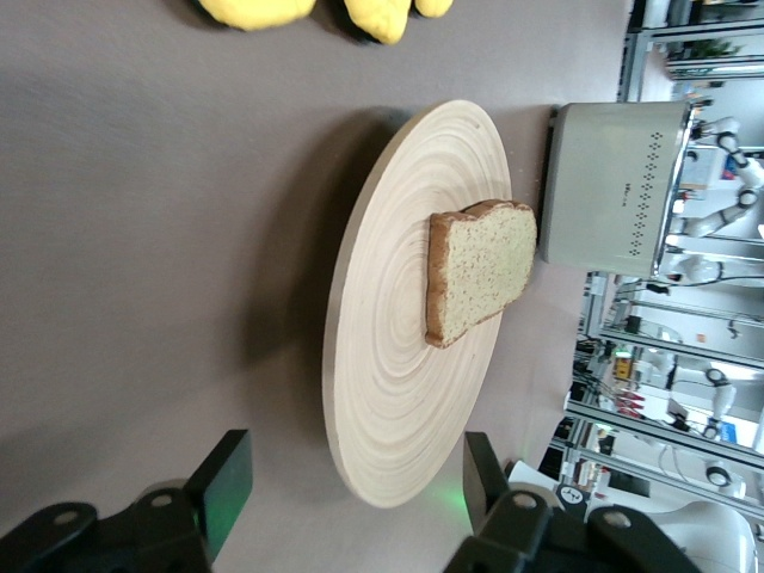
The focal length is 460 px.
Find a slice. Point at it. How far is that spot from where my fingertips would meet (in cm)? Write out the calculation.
Where the fingertips would meet: at (356, 466), depth: about 16.4 cm
Slice: at (481, 245), depth: about 39.8 cm
Forward = object depth - fingertip depth = 39.8 - 16.4 = 23.4 cm
Right of the fingertips: about 9.3 cm
Down from the fingertips: about -10.2 cm
Straight-line distance = sqrt(forward^2 + right^2 + down^2) = sqrt(23.4^2 + 9.3^2 + (-10.2)^2) = 27.2 cm
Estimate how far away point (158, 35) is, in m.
0.174
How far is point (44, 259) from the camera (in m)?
0.155
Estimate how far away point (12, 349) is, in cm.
15.2
